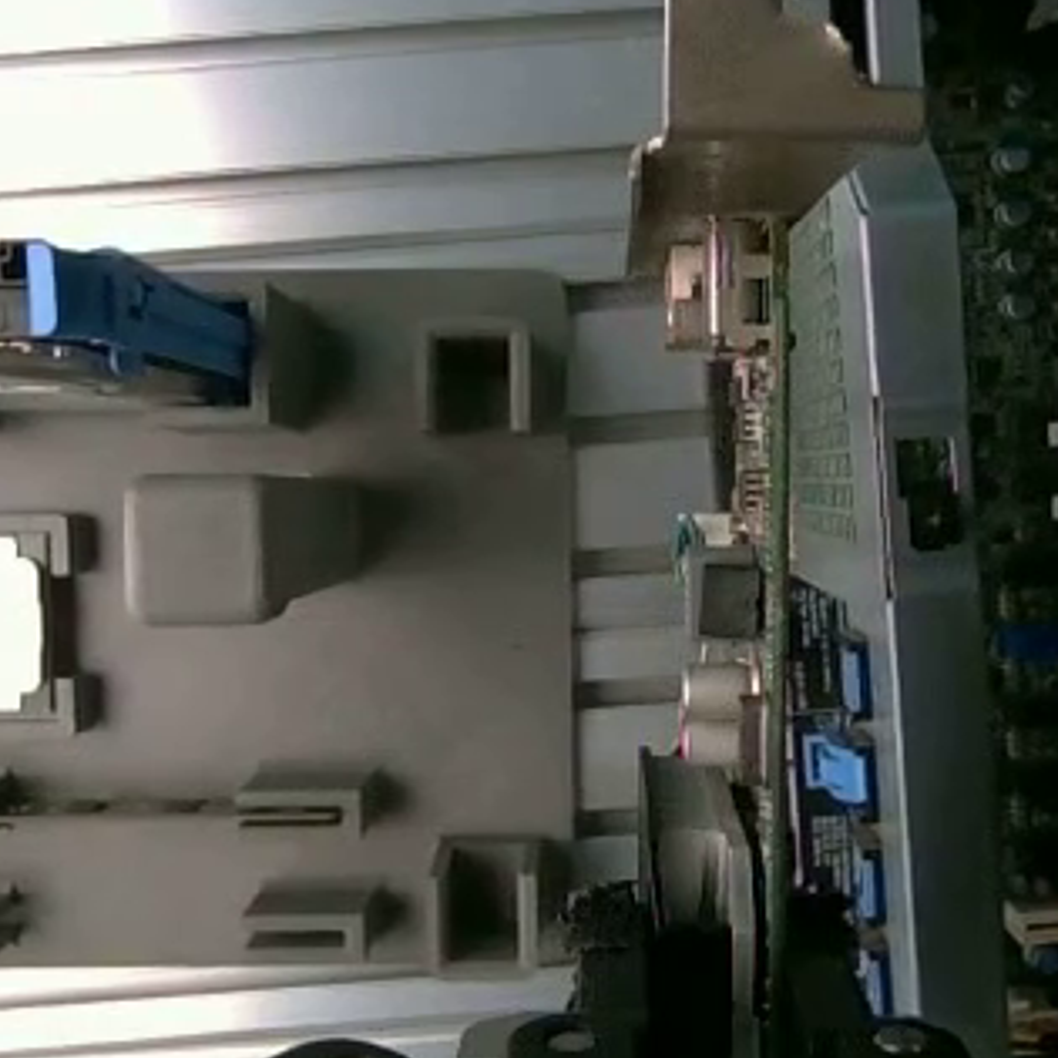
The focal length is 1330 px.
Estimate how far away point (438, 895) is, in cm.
36.3
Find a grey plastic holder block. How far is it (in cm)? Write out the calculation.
Position in the image: (297, 921)
Endpoints: (243, 923), (374, 923)
Apparent size = 374 − 243 = 131 px
Real size ≈ 3.8 cm
Depth = focal length × real size ÷ apparent size = 1330 × 3.8 ÷ 131 = 38.6 cm
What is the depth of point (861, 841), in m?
0.26
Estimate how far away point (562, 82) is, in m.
0.39
